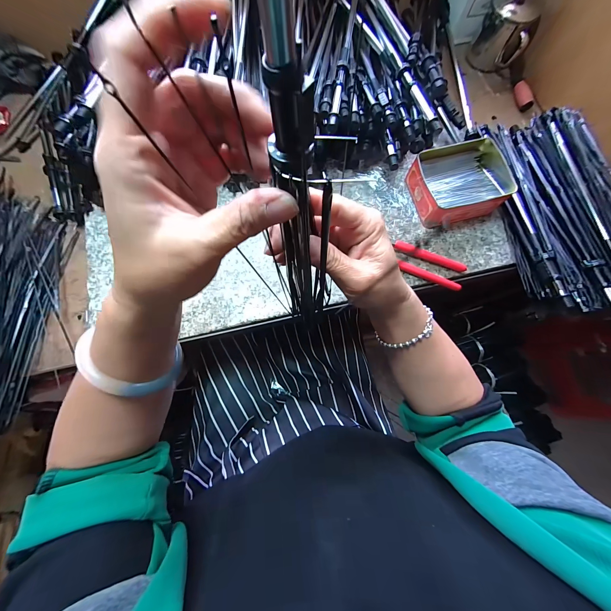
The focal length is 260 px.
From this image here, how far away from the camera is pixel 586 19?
0.391 meters

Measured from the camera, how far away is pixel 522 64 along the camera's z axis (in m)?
0.488

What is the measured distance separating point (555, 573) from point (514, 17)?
2.462 feet

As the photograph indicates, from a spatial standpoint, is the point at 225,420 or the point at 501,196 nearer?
the point at 501,196

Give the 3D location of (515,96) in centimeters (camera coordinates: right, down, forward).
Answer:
(38.8, -38.7, 47.7)

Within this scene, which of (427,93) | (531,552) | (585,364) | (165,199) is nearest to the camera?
(165,199)

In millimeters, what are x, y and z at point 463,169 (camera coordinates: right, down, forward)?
(242, -209, 395)

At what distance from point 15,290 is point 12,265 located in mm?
39

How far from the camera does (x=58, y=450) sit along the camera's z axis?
20.4 centimetres

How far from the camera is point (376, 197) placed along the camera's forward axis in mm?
405

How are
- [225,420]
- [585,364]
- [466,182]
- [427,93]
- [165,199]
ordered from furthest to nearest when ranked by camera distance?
[585,364]
[225,420]
[466,182]
[427,93]
[165,199]

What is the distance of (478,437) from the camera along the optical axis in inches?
9.87

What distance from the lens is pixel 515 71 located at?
1.633 feet

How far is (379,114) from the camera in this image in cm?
33.8

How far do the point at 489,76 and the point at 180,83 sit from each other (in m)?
0.670

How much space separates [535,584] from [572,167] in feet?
1.580

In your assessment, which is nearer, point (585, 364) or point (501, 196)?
point (501, 196)

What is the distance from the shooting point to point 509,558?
0.172 metres

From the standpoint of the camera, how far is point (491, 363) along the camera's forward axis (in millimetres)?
903

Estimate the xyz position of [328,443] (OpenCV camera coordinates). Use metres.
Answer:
(0.030, 0.179, 0.335)

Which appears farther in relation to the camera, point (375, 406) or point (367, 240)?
point (375, 406)

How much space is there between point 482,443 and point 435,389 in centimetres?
6.1

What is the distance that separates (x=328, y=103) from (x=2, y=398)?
0.565m
